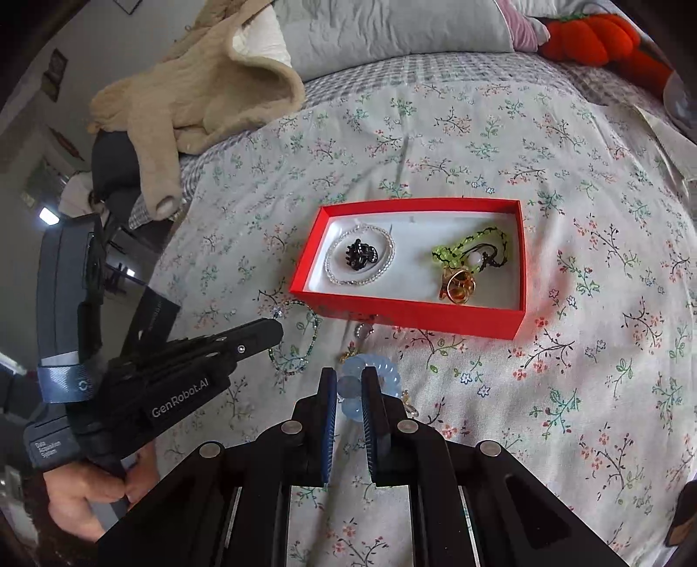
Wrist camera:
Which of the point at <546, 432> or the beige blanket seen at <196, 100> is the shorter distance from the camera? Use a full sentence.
The nearer to the camera, of the point at <546, 432> and the beige blanket seen at <196, 100>, is the point at <546, 432>.

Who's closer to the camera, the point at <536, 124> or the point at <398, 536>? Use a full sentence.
Of the point at <536, 124> and the point at <398, 536>, nearest the camera position is the point at <398, 536>.

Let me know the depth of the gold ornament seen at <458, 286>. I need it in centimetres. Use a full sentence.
The distance between the lens and the gold ornament seen at <458, 286> is 17.4 cm.

